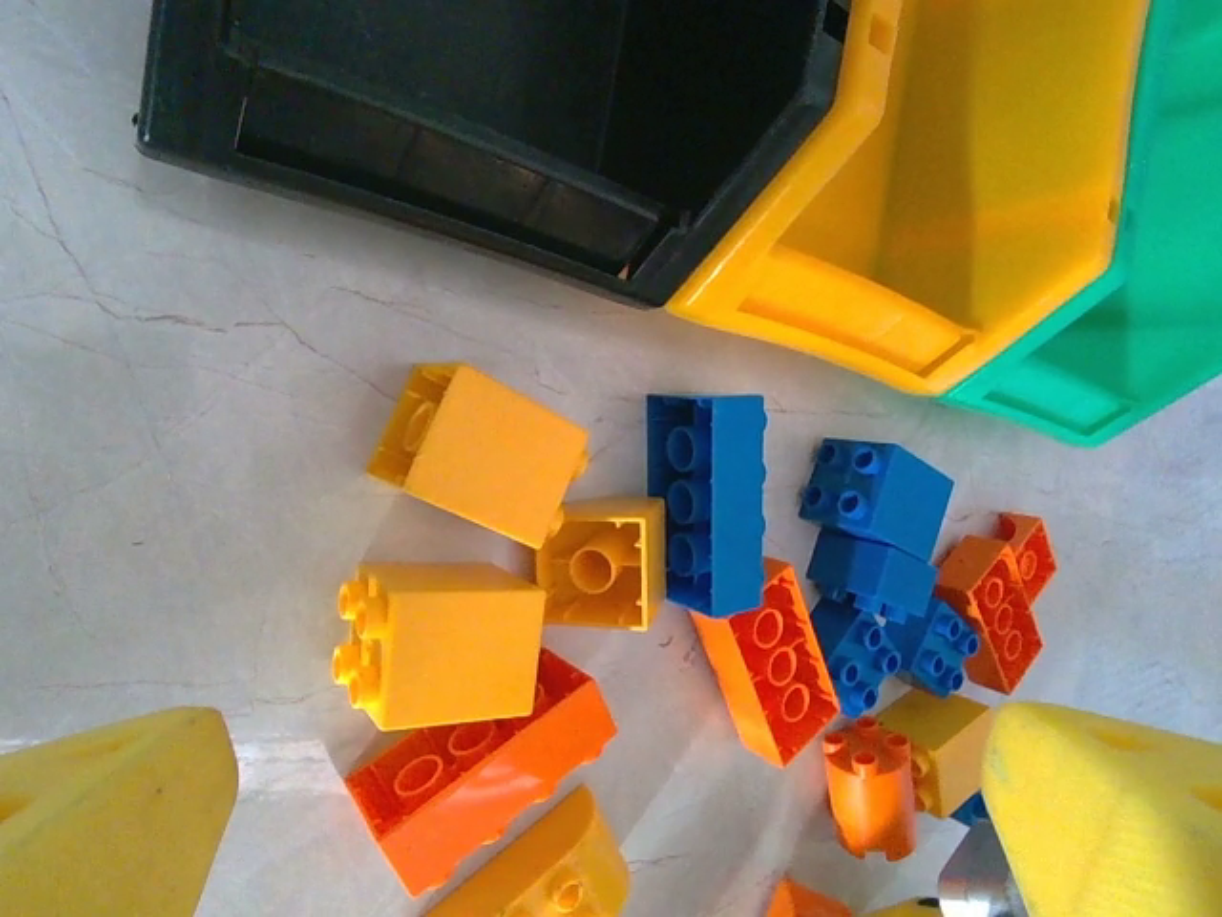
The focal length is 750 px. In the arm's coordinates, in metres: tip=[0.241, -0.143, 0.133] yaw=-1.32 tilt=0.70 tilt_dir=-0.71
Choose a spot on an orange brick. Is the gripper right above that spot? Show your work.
Orange brick: pixel (478, 768)
Where the gripper would land: (373, 594)
Error right in the picture ≈ 0.022 m
Error up in the picture ≈ -0.046 m
Picture right, in the arm's axes = (cos(yaw), sin(yaw)) = (cos(-1.32), sin(-1.32)) = (0.248, -0.969)
Picture up, in the arm's axes = (-sin(yaw), cos(yaw)) = (0.969, 0.248)
Move = error right · picture right + error up · picture up = 0.022 · (0.248, -0.969) + (-0.046) · (0.969, 0.248) = (-0.039, -0.033) m
Target = tip + move = (0.241, -0.143) + (-0.039, -0.033) = (0.202, -0.176) m
Length of the move = √((-0.039)² + (-0.033)²) = 0.051 m
Lined up (within 0.02 m)? 0.051 ≥ 0.02, so no
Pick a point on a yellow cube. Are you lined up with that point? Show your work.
Yellow cube: pixel (436, 642)
Where the gripper would land: (373, 594)
Error right in the picture ≈ 0.011 m
Error up in the picture ≈ -0.012 m
Picture right, in the arm's axes = (cos(yaw), sin(yaw)) = (cos(-1.32), sin(-1.32)) = (0.248, -0.969)
Picture up, in the arm's axes = (-sin(yaw), cos(yaw)) = (0.969, 0.248)
Move = error right · picture right + error up · picture up = 0.011 · (0.248, -0.969) + (-0.012) · (0.969, 0.248) = (-0.009, -0.014) m
Target = tip + move = (0.241, -0.143) + (-0.009, -0.014) = (0.232, -0.157) m
Length of the move = √((-0.009)² + (-0.014)²) = 0.017 m
Lined up (within 0.02 m)? 0.017 < 0.02, so yes
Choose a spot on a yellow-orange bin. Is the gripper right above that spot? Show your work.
Yellow-orange bin: pixel (917, 211)
Where the gripper would land: (373, 594)
Error right in the picture ≈ 0.196 m
Error up in the picture ≈ 0.109 m
Picture right, in the arm's axes = (cos(yaw), sin(yaw)) = (cos(-1.32), sin(-1.32)) = (0.248, -0.969)
Picture up, in the arm's axes = (-sin(yaw), cos(yaw)) = (0.969, 0.248)
Move = error right · picture right + error up · picture up = 0.196 · (0.248, -0.969) + 0.109 · (0.969, 0.248) = (0.154, -0.163) m
Target = tip + move = (0.241, -0.143) + (0.154, -0.163) = (0.395, -0.306) m
Length of the move = √(0.154² + (-0.163)²) = 0.224 m
Lined up (within 0.02 m)? 0.224 ≥ 0.02, so no
